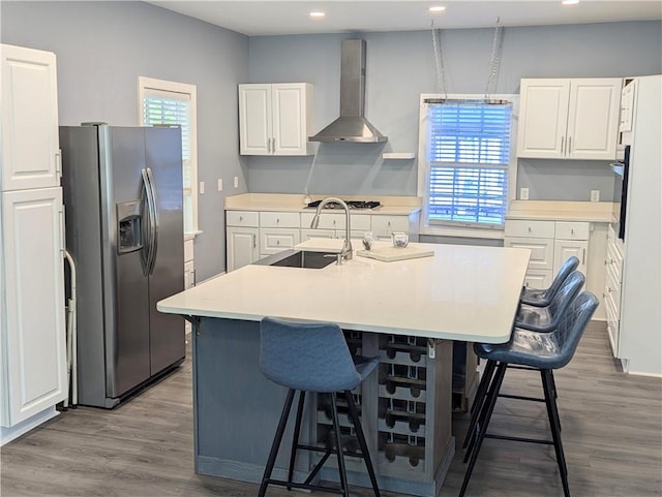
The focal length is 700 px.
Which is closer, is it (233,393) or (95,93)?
(233,393)

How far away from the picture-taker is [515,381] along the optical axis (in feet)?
15.3

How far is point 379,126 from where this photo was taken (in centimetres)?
689

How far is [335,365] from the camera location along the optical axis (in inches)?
103

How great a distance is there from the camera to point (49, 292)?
3.77 m

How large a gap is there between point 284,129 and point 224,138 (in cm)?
59

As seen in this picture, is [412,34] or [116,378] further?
[412,34]

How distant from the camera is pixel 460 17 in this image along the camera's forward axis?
19.3 ft

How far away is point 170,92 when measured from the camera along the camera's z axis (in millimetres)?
5617

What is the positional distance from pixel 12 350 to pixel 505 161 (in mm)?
4652

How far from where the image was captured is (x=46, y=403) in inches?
150

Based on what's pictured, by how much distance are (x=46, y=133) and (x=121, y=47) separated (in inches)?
58.4

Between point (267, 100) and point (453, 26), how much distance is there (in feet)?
6.19

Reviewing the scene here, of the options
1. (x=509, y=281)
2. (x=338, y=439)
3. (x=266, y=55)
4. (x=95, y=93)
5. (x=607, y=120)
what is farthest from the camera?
(x=266, y=55)

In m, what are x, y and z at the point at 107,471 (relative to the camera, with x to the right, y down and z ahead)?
(-1.07, 1.07, 3.36)

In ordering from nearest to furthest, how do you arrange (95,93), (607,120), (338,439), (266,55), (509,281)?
(338,439) → (509,281) → (95,93) → (607,120) → (266,55)

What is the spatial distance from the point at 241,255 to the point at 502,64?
9.97 feet

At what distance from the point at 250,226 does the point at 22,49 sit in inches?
138

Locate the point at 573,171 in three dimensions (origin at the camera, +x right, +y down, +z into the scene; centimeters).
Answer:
(220, -70, 639)

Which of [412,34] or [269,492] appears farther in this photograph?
[412,34]

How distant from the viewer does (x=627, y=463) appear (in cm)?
349

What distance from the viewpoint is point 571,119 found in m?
6.06

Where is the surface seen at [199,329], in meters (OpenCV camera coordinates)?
(-0.59, 0.36, 3.17)
